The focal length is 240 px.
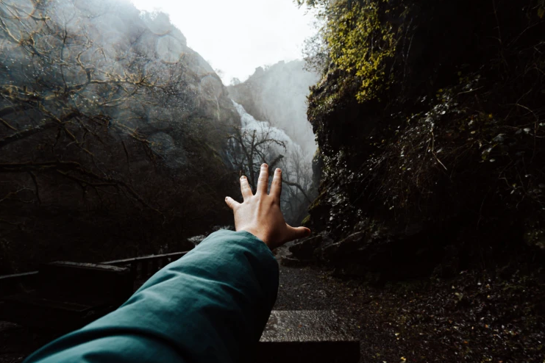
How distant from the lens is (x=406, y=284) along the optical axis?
5199 mm

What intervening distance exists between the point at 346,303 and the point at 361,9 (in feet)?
23.1

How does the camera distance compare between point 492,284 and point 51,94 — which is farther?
point 51,94

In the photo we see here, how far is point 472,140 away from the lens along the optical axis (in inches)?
164

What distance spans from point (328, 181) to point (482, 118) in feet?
19.9

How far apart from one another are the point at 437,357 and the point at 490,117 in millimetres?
3806

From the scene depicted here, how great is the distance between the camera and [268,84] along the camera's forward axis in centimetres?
5329

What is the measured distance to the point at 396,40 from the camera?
6.22 m

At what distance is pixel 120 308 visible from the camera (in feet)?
1.51

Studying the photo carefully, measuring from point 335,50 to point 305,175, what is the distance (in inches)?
1037

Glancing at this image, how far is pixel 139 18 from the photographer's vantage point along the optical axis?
2805 cm

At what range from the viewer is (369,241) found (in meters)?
6.30

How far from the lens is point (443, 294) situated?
14.2ft

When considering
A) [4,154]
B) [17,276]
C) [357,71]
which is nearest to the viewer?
[17,276]

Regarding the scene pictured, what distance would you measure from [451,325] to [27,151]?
17603 mm

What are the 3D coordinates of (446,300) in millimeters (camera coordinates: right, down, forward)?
(3016, 2083, 4167)

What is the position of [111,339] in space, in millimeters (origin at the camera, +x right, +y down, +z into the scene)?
(-284, 278, 408)

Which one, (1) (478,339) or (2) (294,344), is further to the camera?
(1) (478,339)

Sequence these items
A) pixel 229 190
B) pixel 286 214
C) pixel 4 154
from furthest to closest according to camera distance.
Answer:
pixel 286 214 → pixel 229 190 → pixel 4 154

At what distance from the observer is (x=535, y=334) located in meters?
2.99

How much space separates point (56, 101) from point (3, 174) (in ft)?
31.5

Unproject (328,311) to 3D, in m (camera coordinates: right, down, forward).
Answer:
(0.72, 1.69, 3.08)

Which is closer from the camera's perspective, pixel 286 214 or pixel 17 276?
pixel 17 276
